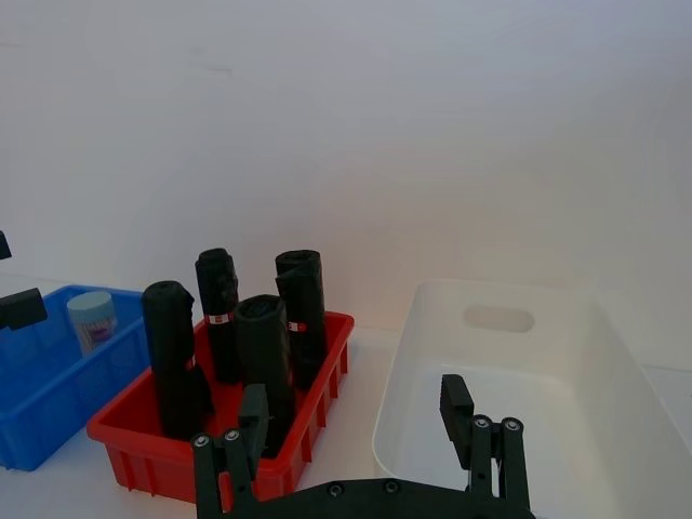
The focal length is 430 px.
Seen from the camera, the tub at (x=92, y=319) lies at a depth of 51.7 cm.
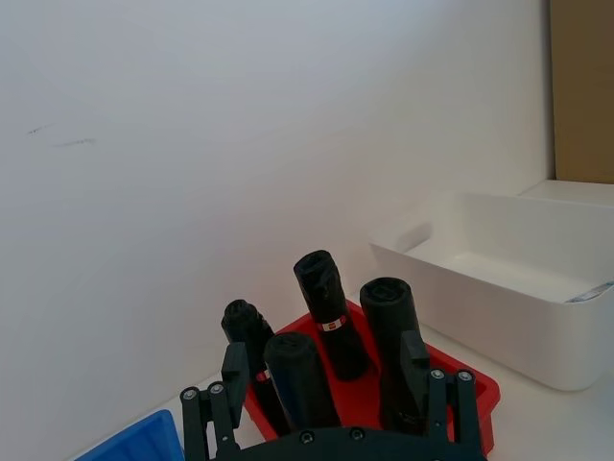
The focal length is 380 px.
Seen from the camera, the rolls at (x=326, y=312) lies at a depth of 40.9 cm.
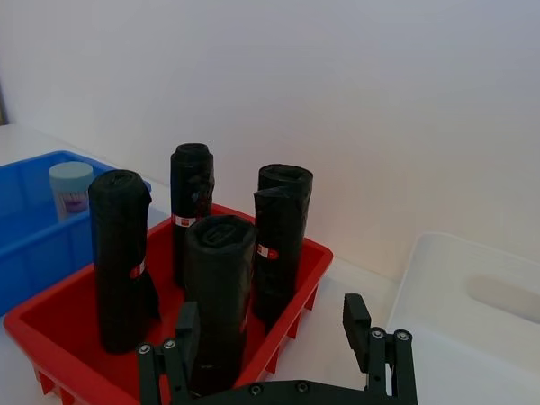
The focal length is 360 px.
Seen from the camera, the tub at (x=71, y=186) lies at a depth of 41.8 cm.
